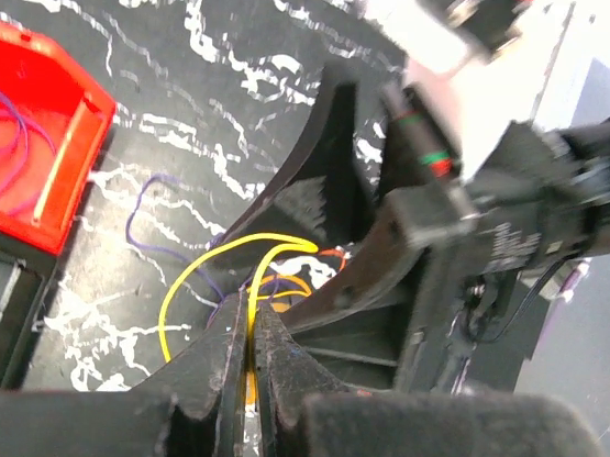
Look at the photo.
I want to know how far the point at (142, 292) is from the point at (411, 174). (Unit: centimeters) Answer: 24.7 cm
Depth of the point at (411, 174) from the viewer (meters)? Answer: 0.169 m
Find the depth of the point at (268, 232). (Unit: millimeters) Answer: 241 mm
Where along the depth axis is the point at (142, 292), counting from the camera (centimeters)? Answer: 34.7 cm
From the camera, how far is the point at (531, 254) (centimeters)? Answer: 19.6 cm
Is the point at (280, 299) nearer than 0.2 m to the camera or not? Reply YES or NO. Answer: NO
